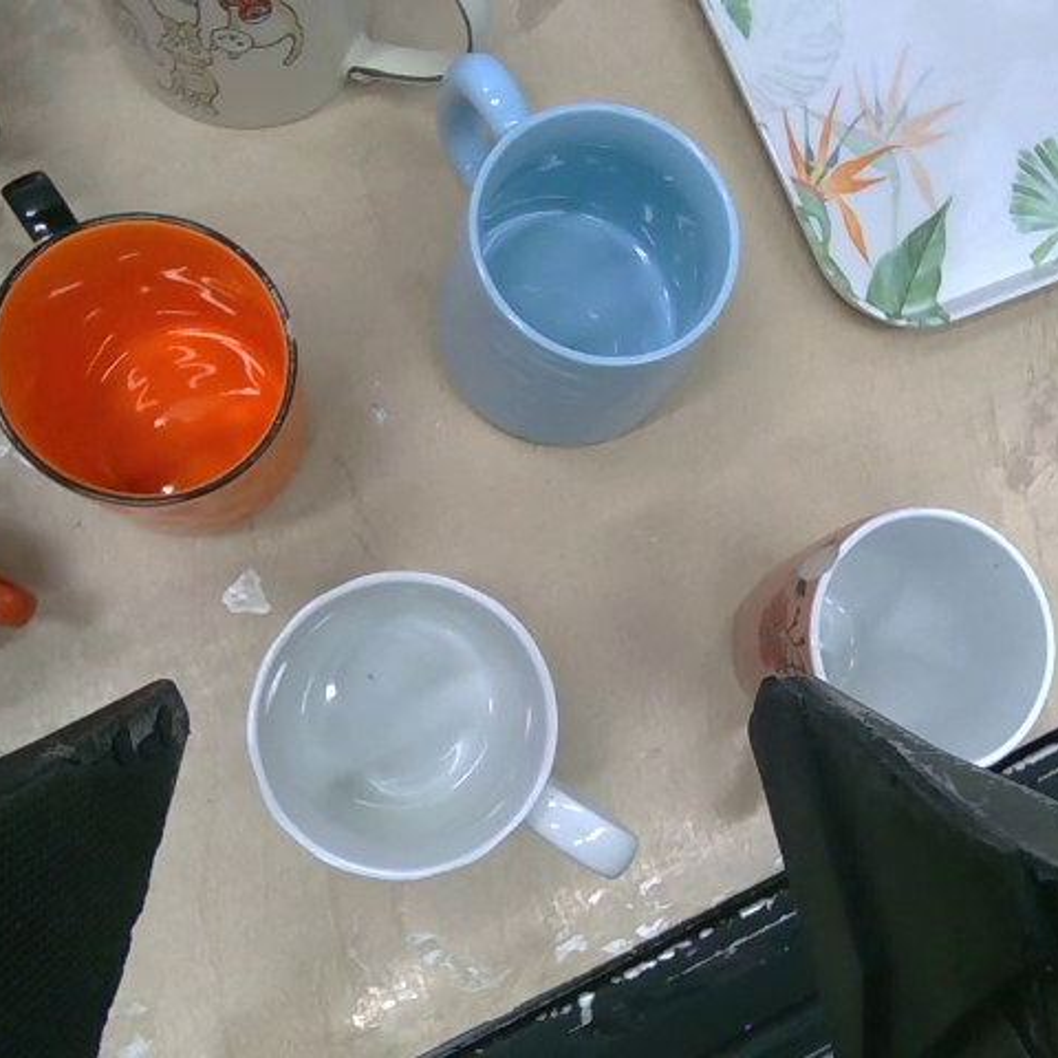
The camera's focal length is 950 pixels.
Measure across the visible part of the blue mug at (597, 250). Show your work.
True size ~ 9.4 cm
Edge pixels: (455, 249), (737, 252)
Size in pixels = sqrt((737 - 455)**2 + (252 - 249)**2) = 282 px
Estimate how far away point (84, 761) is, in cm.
11.5
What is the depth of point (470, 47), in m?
0.395
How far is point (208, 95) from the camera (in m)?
0.352
